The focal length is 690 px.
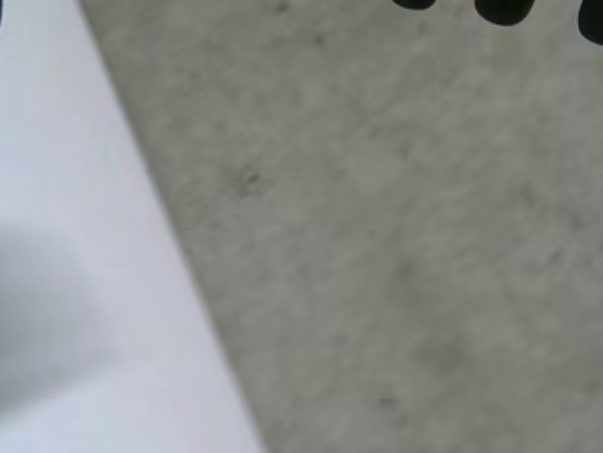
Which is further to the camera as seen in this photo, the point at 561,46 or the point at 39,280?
the point at 561,46

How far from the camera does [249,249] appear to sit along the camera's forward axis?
54.5 centimetres

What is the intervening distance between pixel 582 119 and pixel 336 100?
0.592 feet

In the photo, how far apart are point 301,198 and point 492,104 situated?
0.158 meters

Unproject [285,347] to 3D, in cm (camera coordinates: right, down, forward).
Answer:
(-1.2, 9.5, 53.9)

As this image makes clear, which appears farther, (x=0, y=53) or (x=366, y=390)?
(x=366, y=390)

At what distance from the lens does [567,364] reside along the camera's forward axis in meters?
0.502

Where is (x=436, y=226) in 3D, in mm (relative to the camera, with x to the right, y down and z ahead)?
(101, 0, 520)

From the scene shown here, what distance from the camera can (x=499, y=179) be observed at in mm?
513

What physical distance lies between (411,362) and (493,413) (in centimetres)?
7.1

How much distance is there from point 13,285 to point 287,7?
32.9 centimetres

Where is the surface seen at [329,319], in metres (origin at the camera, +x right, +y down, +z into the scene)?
(0.022, 0.072, 0.533)

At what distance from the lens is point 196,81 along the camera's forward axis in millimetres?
554

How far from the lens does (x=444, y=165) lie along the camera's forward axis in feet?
1.704

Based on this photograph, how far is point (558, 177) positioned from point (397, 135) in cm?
12.1

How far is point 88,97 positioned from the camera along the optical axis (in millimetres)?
501

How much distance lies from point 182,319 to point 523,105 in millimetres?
292

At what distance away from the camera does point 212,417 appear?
0.465 metres

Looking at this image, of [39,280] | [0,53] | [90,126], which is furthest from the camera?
[90,126]

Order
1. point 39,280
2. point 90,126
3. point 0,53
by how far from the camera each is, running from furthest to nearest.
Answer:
point 90,126 → point 0,53 → point 39,280

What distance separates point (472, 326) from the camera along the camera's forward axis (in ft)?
1.688

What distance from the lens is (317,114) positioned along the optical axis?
0.537 metres

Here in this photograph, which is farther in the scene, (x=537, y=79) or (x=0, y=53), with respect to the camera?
(x=537, y=79)
